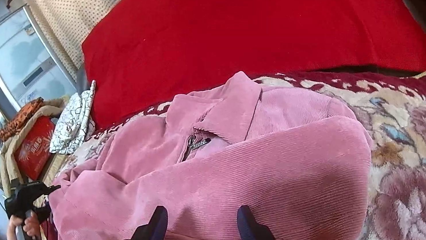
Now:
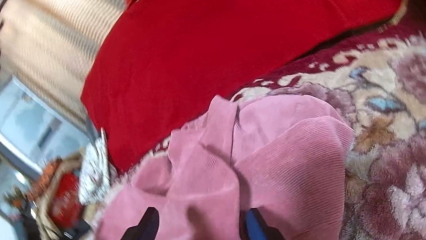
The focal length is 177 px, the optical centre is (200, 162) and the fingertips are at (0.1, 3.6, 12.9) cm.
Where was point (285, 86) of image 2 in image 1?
[307, 87]
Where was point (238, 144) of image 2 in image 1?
[259, 121]
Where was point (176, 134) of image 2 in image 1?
[180, 99]
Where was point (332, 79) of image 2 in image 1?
[353, 98]
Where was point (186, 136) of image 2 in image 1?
[192, 103]
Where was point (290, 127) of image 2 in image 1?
[322, 118]
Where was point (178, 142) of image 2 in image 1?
[181, 107]
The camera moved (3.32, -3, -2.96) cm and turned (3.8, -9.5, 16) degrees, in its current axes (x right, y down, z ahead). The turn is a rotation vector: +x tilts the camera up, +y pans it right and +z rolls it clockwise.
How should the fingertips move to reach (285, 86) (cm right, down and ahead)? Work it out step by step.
Same point in image 1: (307, 87)
Lens distortion: too large to triangulate
Estimated depth ≈ 23.3 cm
Right of the camera ≈ 13.2 cm
Down from the camera ≈ -11.9 cm
Offset = (right, down, depth) − fingertips = (13.2, -11.9, 23.3) − (0.1, 3.6, 12.9) = (13.1, -15.5, 10.4) cm
If I closed now, would that point be between the fingertips? no
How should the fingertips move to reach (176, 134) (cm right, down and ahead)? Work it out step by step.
Same point in image 1: (180, 99)
Lens distortion: too large to triangulate
Estimated depth ≈ 33.2 cm
Right of the camera = (x − centre x) × depth / focal length = (176 − 200) × 33.2 / 177 = -4.5 cm
Down from the camera = (y − centre y) × depth / focal length = (134 − 162) × 33.2 / 177 = -5.3 cm
Offset = (right, down, depth) − fingertips = (-4.5, -5.3, 33.2) − (0.1, 3.6, 12.9) = (-4.6, -8.9, 20.3) cm
If I closed now, would that point be between the fingertips? no
